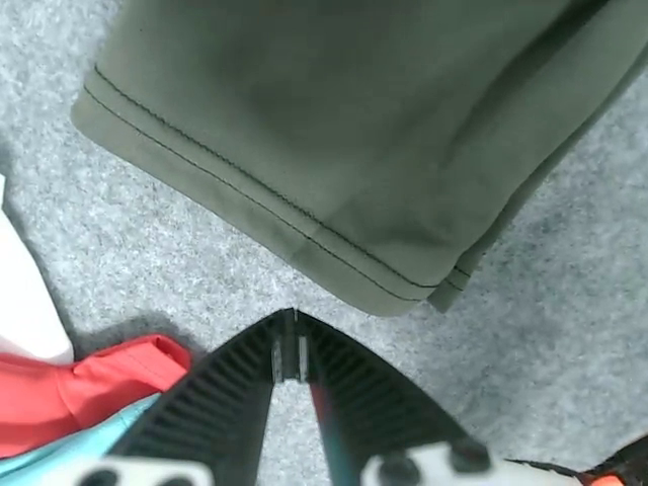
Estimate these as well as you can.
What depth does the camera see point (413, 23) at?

152 mm

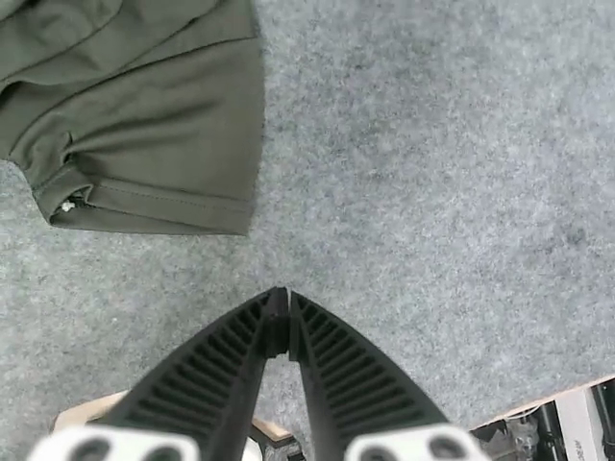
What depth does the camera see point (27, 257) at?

229 mm

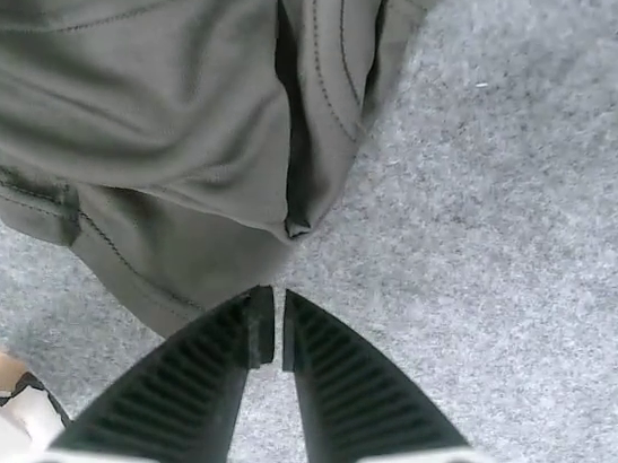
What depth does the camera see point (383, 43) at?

160 mm

